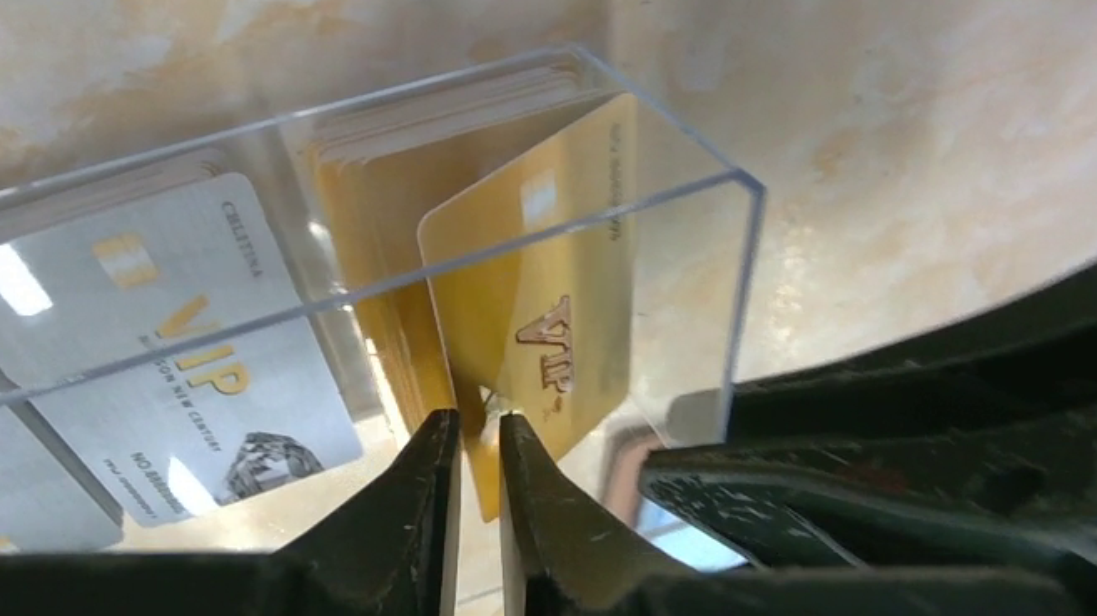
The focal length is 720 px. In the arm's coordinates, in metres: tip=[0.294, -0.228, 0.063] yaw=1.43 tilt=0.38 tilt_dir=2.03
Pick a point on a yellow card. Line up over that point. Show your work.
Yellow card: at (530, 306)
Where the gripper would land: (417, 305)
Error right in the image ≈ 0.013 m
Error up in the image ≈ 0.025 m
Image right, in the arm's axes = (cos(yaw), sin(yaw)) = (cos(1.43), sin(1.43)) = (0.140, 0.990)
Image up, in the arm's axes = (-sin(yaw), cos(yaw)) = (-0.990, 0.140)
Move = error right · image right + error up · image up = 0.013 · (0.140, 0.990) + 0.025 · (-0.990, 0.140) = (-0.023, 0.016) m
New position = tip + move = (0.294, -0.228) + (-0.023, 0.016) = (0.271, -0.212) m
Distance to move = √((-0.023)² + 0.016²) = 0.028 m
Lined up before moving (within 0.02 m)? 0.028 ≥ 0.02, so no
